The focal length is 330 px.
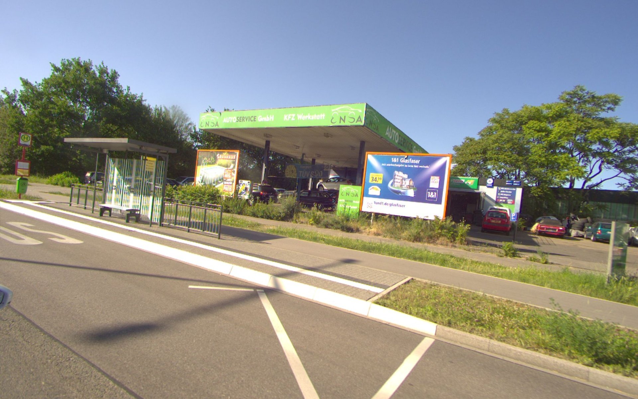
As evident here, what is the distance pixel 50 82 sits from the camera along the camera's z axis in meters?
34.6

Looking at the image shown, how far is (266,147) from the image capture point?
82.6 feet

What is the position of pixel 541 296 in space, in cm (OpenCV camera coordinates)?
(454, 173, 675)

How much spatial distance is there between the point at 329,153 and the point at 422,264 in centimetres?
1930

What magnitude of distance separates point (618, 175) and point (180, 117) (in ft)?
176

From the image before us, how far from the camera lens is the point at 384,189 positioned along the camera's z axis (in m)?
15.0

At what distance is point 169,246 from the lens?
314 inches

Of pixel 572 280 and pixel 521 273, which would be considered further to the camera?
pixel 521 273

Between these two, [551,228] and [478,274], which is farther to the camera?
[551,228]

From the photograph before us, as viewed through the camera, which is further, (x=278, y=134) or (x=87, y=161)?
(x=87, y=161)

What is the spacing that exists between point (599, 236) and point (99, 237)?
94.1 ft

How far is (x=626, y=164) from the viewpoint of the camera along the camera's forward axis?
30886 millimetres

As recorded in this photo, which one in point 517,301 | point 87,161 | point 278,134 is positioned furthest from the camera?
point 87,161

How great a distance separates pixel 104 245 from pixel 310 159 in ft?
79.6

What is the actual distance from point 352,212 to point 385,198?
175 cm

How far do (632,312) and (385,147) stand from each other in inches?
663

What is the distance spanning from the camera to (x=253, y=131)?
22152mm

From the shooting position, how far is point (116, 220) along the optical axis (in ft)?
39.2

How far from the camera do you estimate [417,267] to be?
27.9 feet

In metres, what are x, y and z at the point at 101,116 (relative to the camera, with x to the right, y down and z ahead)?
(-23.23, -9.37, 34.82)

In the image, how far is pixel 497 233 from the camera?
2312cm

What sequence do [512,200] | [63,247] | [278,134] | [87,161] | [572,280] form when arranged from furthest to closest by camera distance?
[87,161] > [512,200] > [278,134] > [572,280] > [63,247]

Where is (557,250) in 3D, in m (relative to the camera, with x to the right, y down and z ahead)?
(11.38, 1.94, 15.73)
